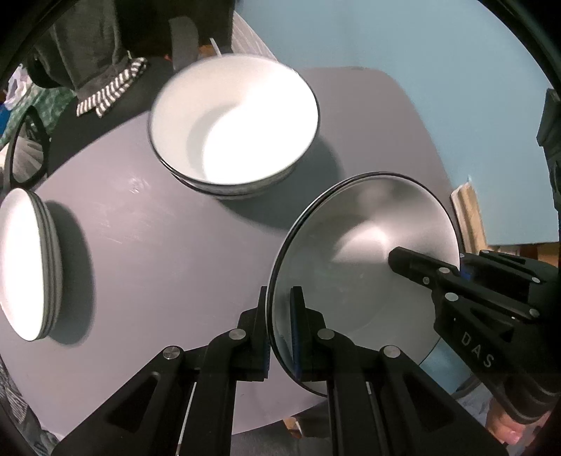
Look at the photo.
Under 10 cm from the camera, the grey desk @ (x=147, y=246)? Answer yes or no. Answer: No
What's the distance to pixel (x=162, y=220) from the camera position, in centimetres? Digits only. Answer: 18.3
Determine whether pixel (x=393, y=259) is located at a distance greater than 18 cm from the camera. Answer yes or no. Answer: No
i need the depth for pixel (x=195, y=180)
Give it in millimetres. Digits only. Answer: 114
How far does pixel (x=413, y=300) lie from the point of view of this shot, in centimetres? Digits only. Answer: 12.5
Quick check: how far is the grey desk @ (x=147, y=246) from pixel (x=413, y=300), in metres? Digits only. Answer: 0.229
